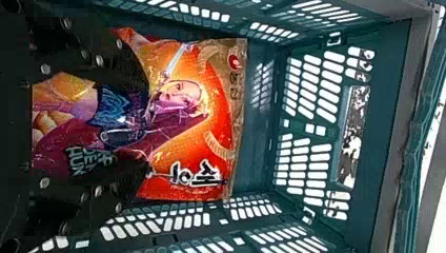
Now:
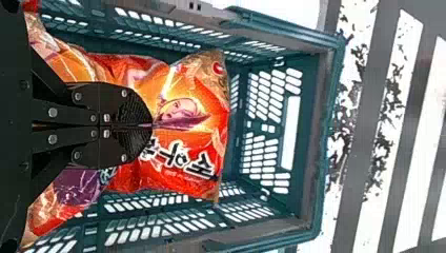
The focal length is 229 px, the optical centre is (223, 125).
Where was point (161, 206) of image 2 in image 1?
[174, 231]
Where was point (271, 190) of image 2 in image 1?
[319, 211]
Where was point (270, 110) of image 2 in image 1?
[320, 105]
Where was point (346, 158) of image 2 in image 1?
hidden
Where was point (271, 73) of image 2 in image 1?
[323, 55]
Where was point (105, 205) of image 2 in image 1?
[102, 227]
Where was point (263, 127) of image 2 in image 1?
[308, 127]
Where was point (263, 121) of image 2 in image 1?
[308, 120]
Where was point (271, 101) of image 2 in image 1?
[322, 93]
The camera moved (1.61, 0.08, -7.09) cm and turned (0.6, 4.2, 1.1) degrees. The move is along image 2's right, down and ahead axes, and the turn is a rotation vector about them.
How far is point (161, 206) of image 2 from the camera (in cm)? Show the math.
Same point in image 1: (174, 231)
Lens distortion: small
Without the rotation = (174, 231) rotated by (-0.6, -4.2, -1.1) degrees = (158, 237)
Disparity in y = 237 − 206 = 31 px
Pixels from centre = 237 − 125 = 112 px
Depth = (focal length × move down − pixels from centre × move ahead) ÷ disparity = (229 × 0.08 − 112 × (-7.09)) ÷ 31 = (18.32 − (-794.08)) ÷ 31 = 812.4 ÷ 31 = 26.2 cm
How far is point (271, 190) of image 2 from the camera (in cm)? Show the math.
Same point in image 1: (319, 211)
Lens distortion: small
Without the rotation = (319, 211) rotated by (-0.6, -4.2, -1.1) degrees = (302, 210)
Disparity in x = 302 − 271 = 31 px
Pixels from centre = 302 − 223 = 79 px
Depth = (focal length × move right − pixels from centre × move ahead) ÷ disparity = (229 × 1.61 − 79 × (-7.09)) ÷ 31 = (368.69 − (-560.11)) ÷ 31 = 928.8 ÷ 31 = 30.0 cm
